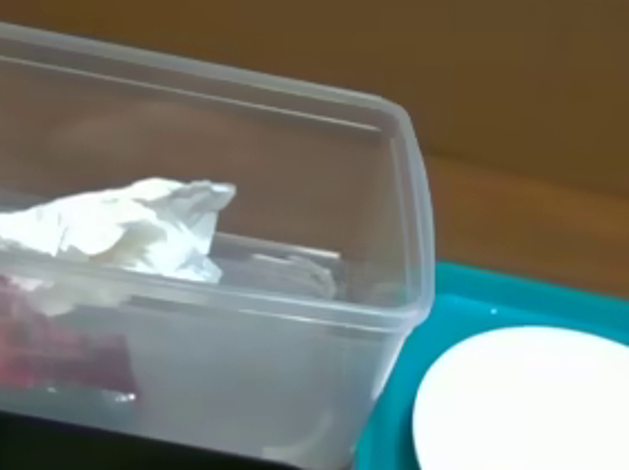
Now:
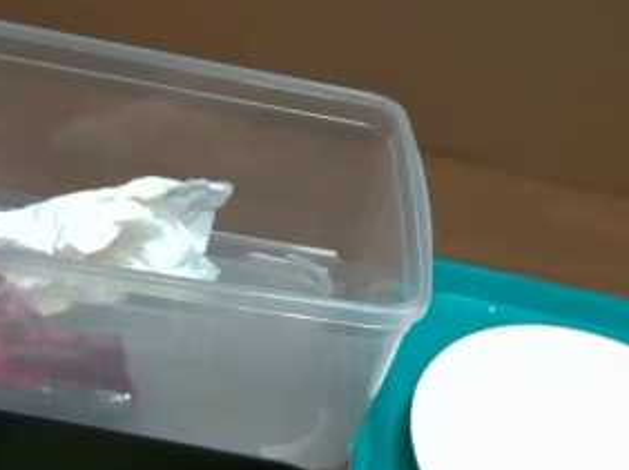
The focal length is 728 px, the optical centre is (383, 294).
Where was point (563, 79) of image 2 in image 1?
[565, 81]
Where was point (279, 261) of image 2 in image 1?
[282, 263]
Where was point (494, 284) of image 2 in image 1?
[496, 286]
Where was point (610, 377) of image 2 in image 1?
[611, 379]
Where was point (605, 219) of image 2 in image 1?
[607, 221]
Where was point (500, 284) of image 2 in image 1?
[502, 285]
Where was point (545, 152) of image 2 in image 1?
[547, 154]
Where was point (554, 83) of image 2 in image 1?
[556, 85]
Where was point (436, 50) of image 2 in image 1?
[438, 52]
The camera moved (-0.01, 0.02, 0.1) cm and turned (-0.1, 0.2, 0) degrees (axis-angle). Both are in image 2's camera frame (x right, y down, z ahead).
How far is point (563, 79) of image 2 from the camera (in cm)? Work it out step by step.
Same point in image 1: (565, 81)
Lens distortion: small
Without the rotation = (565, 81) rotated by (0.1, -0.2, 0) degrees = (562, 80)
Parallax in x = 562 - 563 = -1 px, too small to triangulate
Estimated depth: about 58.5 cm
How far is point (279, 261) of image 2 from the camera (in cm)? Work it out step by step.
Same point in image 1: (282, 263)
Lens distortion: small
Without the rotation = (282, 263) rotated by (0.1, -0.2, 0) degrees = (279, 262)
Parallax in y = 262 - 261 = 1 px, too small to triangulate
Estimated depth: about 41.8 cm
